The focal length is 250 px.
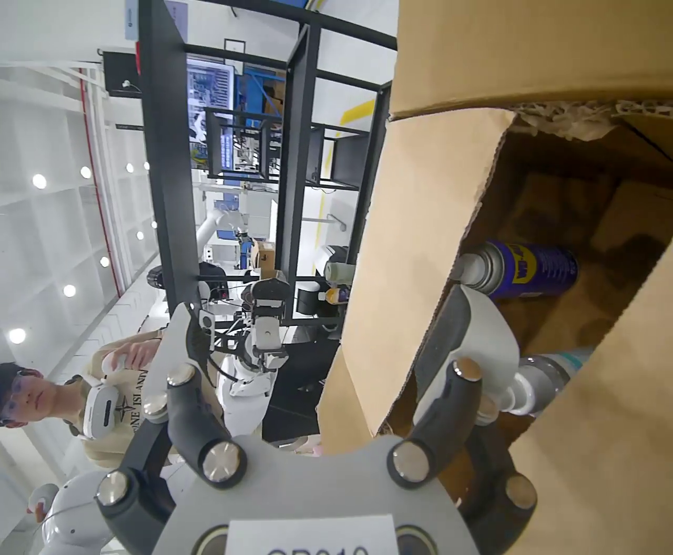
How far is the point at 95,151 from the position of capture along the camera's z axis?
3.61 meters

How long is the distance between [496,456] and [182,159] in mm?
847

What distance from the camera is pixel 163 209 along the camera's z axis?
0.57 m

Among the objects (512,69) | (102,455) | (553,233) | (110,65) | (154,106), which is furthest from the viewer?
(110,65)

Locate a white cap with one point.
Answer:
(519, 395)

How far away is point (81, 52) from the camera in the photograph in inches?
94.34

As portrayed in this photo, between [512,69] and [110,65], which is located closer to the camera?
[512,69]

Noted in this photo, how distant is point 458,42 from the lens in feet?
0.38

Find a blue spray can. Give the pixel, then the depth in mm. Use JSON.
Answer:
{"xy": [530, 268], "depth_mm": 187}

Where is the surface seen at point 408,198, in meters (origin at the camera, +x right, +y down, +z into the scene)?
(0.054, -0.053, 0.170)

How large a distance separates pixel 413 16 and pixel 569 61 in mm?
117

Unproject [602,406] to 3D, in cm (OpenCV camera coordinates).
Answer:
(8.9, 4.1, 7.6)

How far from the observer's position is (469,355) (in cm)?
7.6

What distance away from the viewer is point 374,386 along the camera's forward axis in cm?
21.8

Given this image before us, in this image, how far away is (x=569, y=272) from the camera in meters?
0.20

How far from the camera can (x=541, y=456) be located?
9.2 cm

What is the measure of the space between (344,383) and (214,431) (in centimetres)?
24.0

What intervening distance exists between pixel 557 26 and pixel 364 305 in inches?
8.18

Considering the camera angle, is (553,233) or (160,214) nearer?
(553,233)
